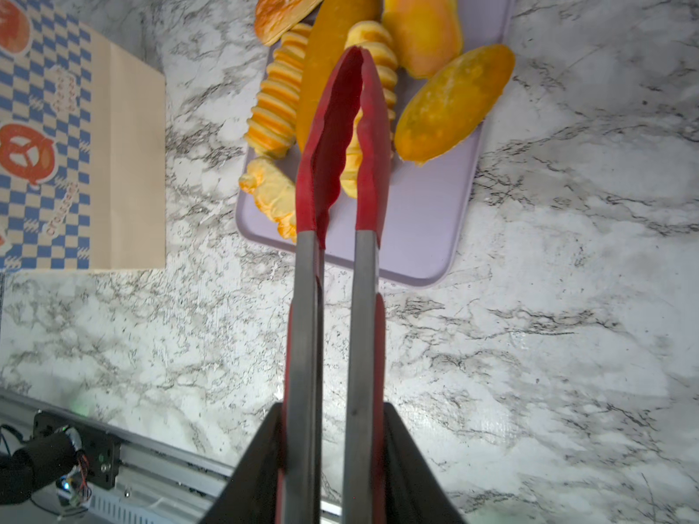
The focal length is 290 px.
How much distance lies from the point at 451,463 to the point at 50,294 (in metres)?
0.68

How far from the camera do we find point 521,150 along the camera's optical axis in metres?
0.29

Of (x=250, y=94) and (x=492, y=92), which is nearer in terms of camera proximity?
(x=492, y=92)

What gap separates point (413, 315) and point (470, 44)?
269 millimetres

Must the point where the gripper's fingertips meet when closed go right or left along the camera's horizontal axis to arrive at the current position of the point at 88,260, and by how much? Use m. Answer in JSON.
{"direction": "left", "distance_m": 0.297}

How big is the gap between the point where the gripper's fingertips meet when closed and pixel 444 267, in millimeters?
237

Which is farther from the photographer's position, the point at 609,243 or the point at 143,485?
the point at 143,485

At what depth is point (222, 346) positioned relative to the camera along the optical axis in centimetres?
38.6

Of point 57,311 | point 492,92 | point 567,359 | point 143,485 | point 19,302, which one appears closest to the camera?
point 492,92

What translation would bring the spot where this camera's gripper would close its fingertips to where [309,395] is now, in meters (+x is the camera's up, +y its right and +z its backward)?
(0.015, -0.006, 0.018)

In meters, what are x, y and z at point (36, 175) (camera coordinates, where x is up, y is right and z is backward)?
(0.081, -0.318, -0.279)

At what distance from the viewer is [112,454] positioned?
1.392 feet

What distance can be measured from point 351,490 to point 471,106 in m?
0.28

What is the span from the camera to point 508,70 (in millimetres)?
248

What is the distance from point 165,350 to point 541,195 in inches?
19.61

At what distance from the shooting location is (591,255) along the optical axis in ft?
0.90

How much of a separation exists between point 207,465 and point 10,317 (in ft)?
1.66

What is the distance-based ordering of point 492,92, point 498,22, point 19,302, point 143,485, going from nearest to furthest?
point 492,92 < point 498,22 < point 143,485 < point 19,302

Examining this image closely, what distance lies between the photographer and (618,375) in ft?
0.88

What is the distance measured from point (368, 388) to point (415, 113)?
0.828 feet

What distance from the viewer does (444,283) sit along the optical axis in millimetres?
309

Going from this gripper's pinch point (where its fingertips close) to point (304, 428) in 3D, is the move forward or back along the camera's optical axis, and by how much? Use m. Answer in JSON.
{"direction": "back", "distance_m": 0.020}

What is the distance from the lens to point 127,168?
0.37m

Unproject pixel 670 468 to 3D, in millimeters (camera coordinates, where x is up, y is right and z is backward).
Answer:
(-156, 259, -256)

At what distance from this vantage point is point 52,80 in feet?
0.96

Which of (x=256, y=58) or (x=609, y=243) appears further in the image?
(x=256, y=58)

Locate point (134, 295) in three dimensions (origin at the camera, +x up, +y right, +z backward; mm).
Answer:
(-48, -331, -436)
